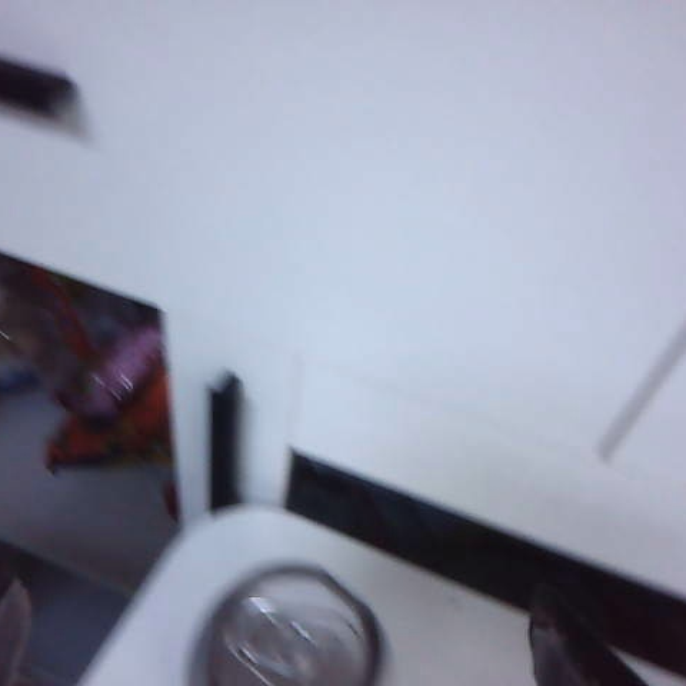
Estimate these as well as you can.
### how much do we shift the wrist sideways to center the fingers on the horizontal black bar at <40, 92>
(1) right by 94 millimetres
(2) left by 94 millimetres
2

### I need the approach-axis distance from the fingertips to the horizontal black bar at <40, 92>.
(1) 165 millimetres
(2) 90 millimetres
1

